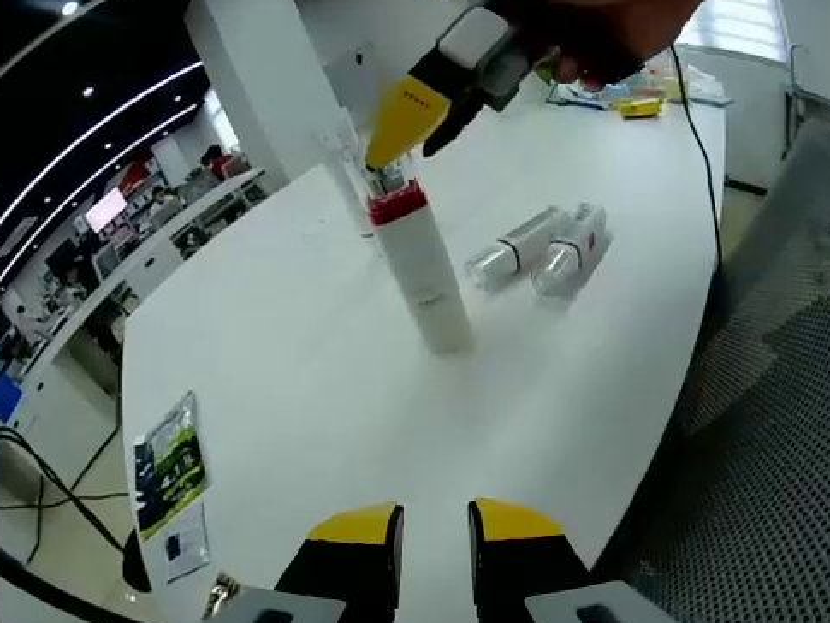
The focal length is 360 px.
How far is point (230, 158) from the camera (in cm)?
331.8
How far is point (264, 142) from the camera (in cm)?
227.0
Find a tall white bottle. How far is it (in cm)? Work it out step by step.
Position in the image: (425, 269)
Opposite edges: (397, 280), (448, 260)
Apparent size = sqrt((448 - 397)^2 + (280 - 260)^2) = 55 px
True size ≈ 3.7 cm
Depth = focal length * true size / apparent size = 360 * 3.7 / 55 = 24.2 cm
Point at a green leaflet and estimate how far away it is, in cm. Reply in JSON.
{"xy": [170, 468], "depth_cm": 28.3}
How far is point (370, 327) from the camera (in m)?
0.336
